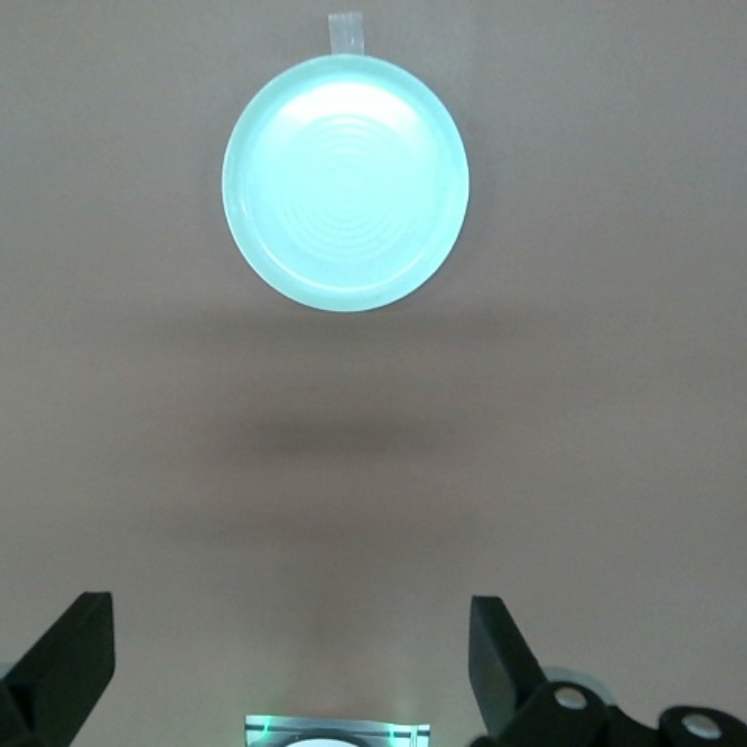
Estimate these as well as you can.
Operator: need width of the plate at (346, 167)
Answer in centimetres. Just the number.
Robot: 18.6
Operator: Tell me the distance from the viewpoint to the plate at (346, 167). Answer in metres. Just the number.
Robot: 0.456
